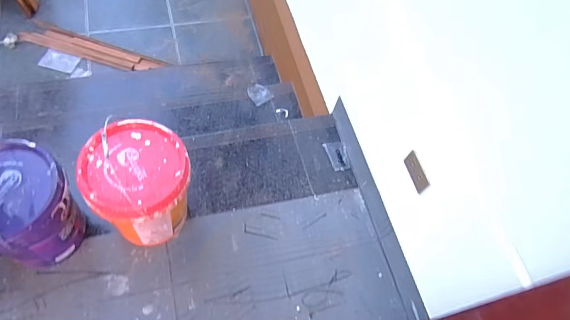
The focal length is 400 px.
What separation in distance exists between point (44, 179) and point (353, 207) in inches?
41.37

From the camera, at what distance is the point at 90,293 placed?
125.6 cm

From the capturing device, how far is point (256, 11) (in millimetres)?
2357

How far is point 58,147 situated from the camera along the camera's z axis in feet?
5.413

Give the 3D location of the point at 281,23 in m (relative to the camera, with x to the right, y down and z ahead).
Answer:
(-0.021, -0.687, 2.067)

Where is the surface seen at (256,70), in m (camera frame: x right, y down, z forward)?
(-0.155, -0.482, 2.199)

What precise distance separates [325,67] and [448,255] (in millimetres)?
974

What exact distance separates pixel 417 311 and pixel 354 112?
2.424ft

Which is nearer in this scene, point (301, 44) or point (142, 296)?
point (142, 296)

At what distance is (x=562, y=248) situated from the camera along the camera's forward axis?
0.924 metres

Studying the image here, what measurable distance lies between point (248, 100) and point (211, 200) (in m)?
0.604

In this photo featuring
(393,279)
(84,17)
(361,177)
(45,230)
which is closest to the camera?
(45,230)

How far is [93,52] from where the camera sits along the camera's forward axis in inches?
86.89

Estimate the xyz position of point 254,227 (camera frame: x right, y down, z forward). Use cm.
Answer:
(-11.1, 24.6, 145.6)

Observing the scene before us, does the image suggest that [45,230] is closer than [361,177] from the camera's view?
Yes

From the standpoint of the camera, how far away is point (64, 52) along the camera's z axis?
2.219 m

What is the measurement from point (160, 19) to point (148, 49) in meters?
0.299

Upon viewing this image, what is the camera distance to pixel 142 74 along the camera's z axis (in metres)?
2.181

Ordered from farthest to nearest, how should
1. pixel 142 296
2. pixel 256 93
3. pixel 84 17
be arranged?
pixel 84 17
pixel 256 93
pixel 142 296

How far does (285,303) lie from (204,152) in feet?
2.117

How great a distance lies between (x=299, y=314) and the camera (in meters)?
1.331

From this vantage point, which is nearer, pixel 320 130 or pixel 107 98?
pixel 320 130

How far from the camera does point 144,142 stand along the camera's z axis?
1184mm
